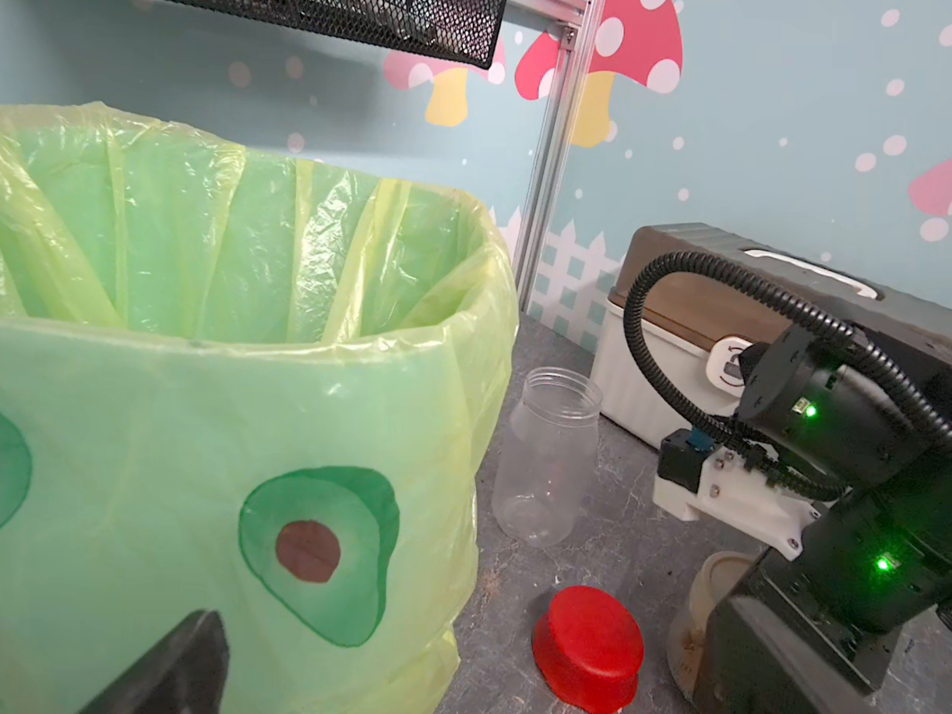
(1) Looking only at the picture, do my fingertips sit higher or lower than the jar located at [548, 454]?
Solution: Lower
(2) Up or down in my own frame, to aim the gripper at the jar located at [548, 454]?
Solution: Down
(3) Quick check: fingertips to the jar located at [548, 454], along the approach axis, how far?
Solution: 10.2 inches
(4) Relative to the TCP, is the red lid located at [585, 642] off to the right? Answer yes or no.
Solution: Yes
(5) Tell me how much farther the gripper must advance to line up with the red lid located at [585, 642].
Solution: 6.2 inches
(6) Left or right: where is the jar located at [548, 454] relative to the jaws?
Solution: Right
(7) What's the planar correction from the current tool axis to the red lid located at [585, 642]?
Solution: 3.0 inches to the right; 8.7 inches down
